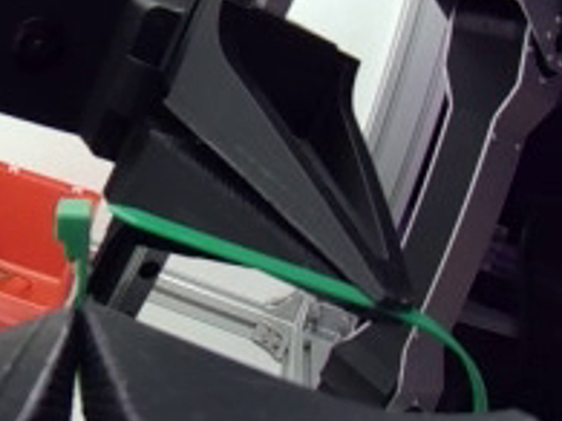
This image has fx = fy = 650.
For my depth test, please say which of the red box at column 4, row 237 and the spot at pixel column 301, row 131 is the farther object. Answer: the red box at column 4, row 237
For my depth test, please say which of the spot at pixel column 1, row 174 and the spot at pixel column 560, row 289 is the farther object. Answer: the spot at pixel column 560, row 289
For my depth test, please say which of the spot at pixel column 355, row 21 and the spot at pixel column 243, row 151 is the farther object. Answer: the spot at pixel column 355, row 21
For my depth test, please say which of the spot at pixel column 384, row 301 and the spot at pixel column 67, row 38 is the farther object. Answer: the spot at pixel column 67, row 38
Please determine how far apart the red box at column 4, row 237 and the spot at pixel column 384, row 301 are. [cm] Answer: about 68.9 cm
